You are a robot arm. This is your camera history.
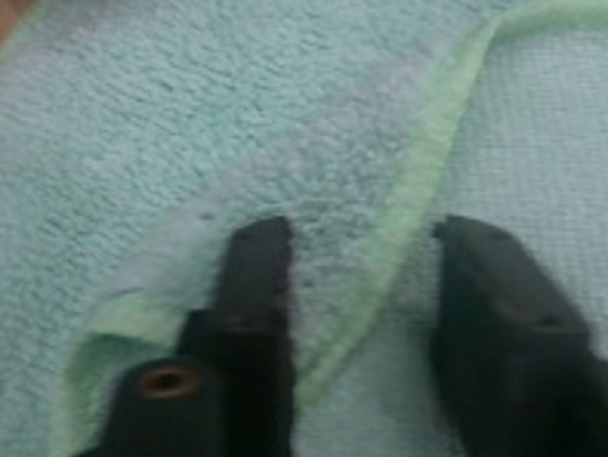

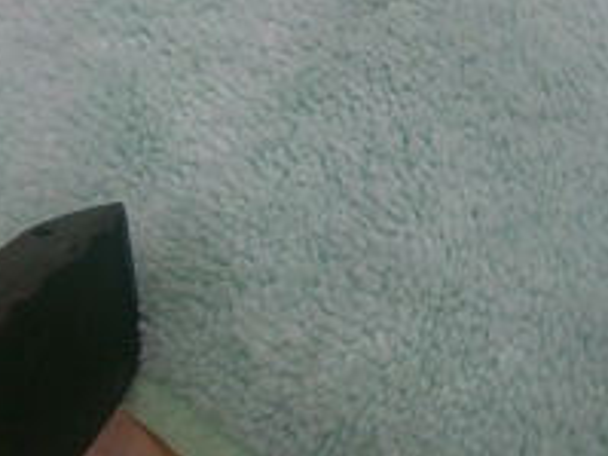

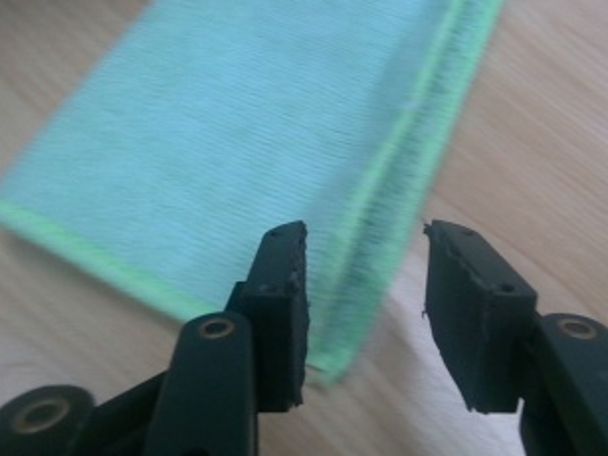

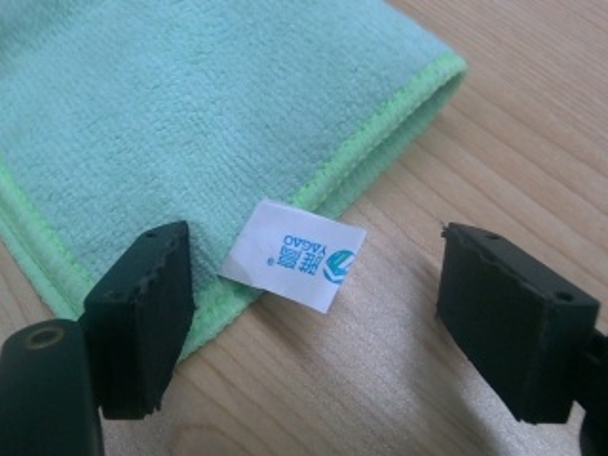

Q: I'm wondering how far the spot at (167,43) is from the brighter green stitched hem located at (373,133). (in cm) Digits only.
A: 6.1
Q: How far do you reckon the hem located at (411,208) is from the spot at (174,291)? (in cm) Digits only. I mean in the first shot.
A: 3.7
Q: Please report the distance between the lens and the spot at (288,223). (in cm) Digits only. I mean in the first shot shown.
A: 10.0
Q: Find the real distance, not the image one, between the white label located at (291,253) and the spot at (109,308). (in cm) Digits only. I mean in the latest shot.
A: 4.6
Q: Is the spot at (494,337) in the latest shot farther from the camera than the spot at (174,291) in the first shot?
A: no
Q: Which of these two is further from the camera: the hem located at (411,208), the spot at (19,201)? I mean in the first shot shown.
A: spot at (19,201)
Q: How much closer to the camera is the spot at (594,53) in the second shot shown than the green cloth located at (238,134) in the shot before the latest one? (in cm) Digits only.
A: 5.9
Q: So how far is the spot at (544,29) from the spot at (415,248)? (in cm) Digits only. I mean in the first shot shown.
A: 6.4
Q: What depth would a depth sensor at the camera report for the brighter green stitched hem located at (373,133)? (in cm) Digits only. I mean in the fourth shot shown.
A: 11.0
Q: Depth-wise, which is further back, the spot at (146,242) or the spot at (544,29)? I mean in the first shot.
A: spot at (544,29)
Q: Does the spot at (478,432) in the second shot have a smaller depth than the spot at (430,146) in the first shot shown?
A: yes
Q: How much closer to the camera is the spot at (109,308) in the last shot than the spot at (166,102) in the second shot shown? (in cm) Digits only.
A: 5.4
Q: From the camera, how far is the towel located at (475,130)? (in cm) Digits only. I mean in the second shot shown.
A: 9.8
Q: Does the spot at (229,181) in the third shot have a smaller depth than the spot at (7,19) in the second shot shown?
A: no
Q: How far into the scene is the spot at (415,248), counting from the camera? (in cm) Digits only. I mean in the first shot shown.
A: 9.9
